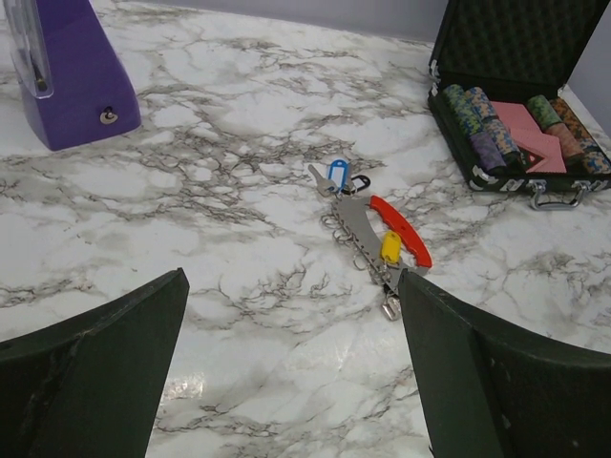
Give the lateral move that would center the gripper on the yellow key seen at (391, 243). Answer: My estimate is 10.8 cm right.
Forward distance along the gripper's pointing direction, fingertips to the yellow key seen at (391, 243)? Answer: That'd be 20.1 cm.
